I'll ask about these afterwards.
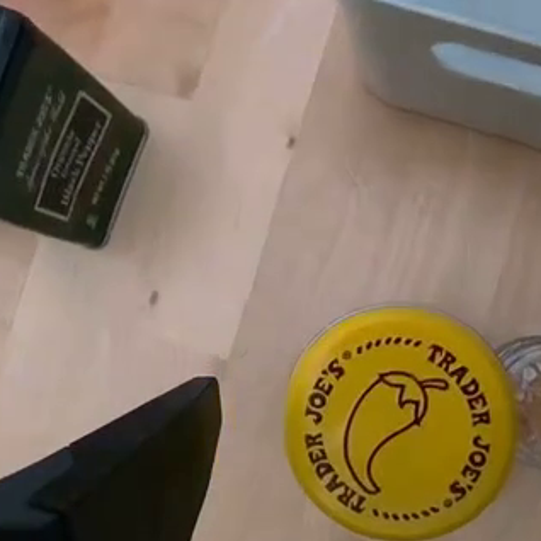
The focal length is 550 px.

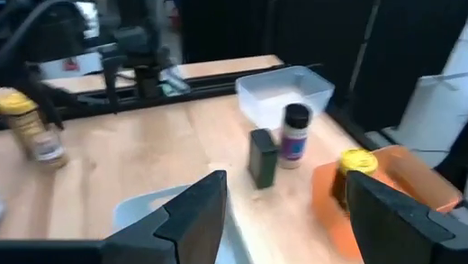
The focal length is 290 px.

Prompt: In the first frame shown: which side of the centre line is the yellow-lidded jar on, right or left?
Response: right

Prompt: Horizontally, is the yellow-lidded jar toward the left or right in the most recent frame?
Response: left

